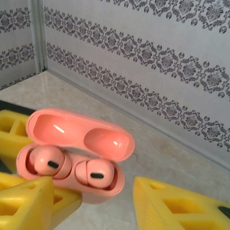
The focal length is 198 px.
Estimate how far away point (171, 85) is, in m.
0.536
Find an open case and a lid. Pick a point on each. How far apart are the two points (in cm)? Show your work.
Open case: at (99, 190), depth ≈ 10.4 cm
Lid: at (79, 132), depth ≈ 10.6 cm
Difference across the image ≈ 3.2 cm
Depth difference = 10.6 - 10.4 = 0.2 cm
Distance = sqrt(difference across the image^2 + depth difference^2) = sqrt(3.2^2 + 0.2^2) = 3.2 cm
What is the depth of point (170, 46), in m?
0.491
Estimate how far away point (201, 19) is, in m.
0.420
